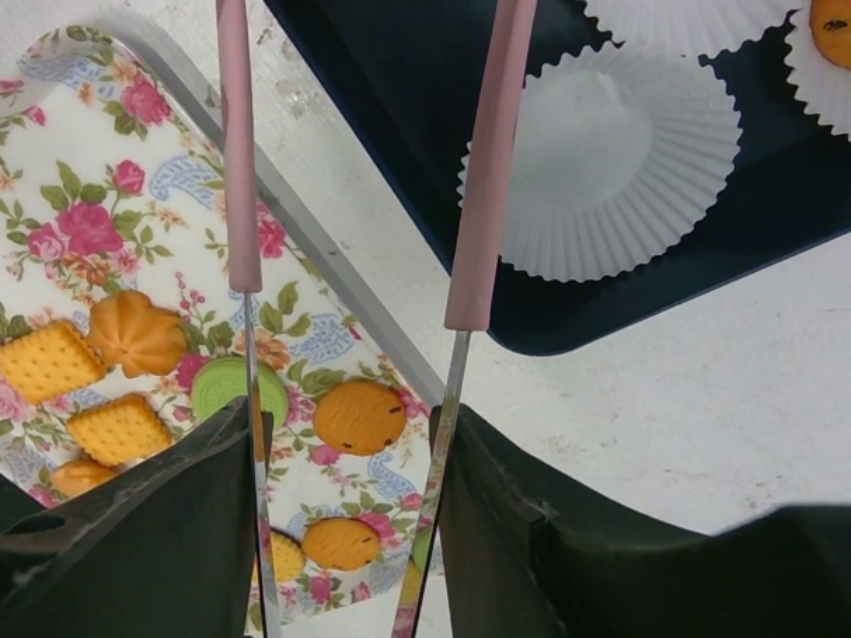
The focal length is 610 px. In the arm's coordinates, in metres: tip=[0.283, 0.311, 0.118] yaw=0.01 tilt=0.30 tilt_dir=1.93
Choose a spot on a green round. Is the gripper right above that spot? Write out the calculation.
Green round: at (218, 386)
Going straight down, the gripper lands at: (380, 234)
Error right in the image ≈ -0.071 m
Error up in the image ≈ -0.071 m
Image right, in the arm's axes = (cos(yaw), sin(yaw)) = (cos(0.01), sin(0.01)) = (1.000, 0.010)
Image up, in the arm's axes = (-sin(yaw), cos(yaw)) = (-0.010, 1.000)
Move = error right · image right + error up · image up = -0.071 · (1.000, 0.010) + (-0.071) · (-0.010, 1.000) = (-0.070, -0.072) m
New position = tip + move = (0.283, 0.311) + (-0.070, -0.072) = (0.213, 0.239) m
Distance to move = √((-0.070)² + (-0.072)²) = 0.100 m
Lined up (within 0.02 m)? 0.100 ≥ 0.02, so no
